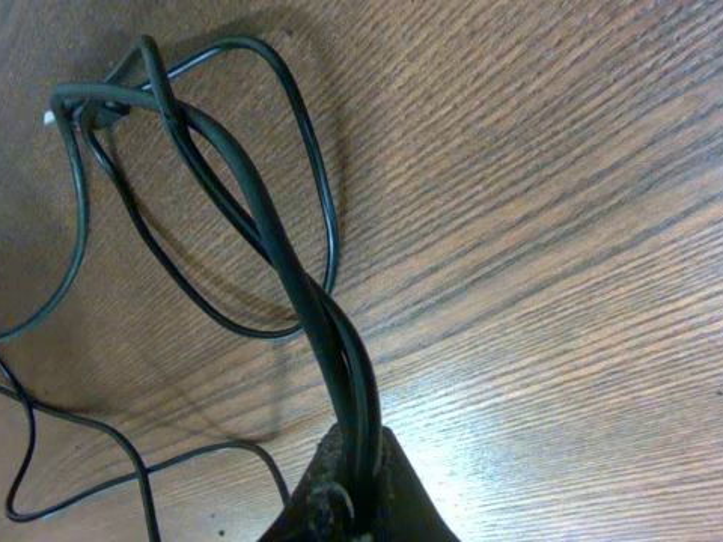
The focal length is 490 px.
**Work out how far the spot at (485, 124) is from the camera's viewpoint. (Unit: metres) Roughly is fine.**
0.12 m

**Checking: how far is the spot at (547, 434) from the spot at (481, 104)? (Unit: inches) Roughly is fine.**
4 in

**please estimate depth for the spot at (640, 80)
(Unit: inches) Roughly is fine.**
4 in

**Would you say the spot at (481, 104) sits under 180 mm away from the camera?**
Yes

